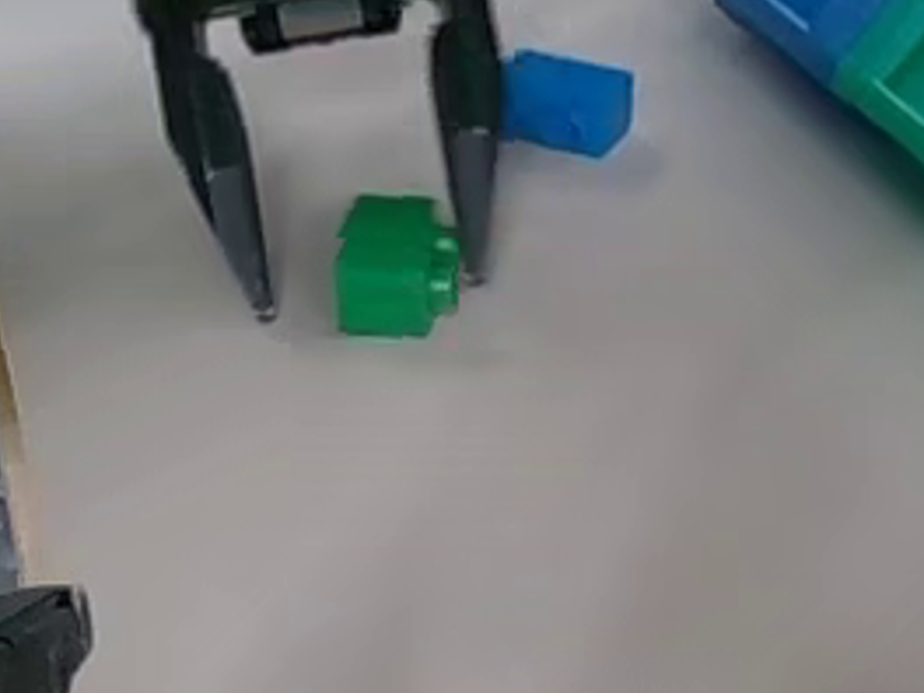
Query: Could you tell me the width of the small green studded plastic brick near (x=400, y=257) (inches)? Round it. Leave out the unit.
Result: 1
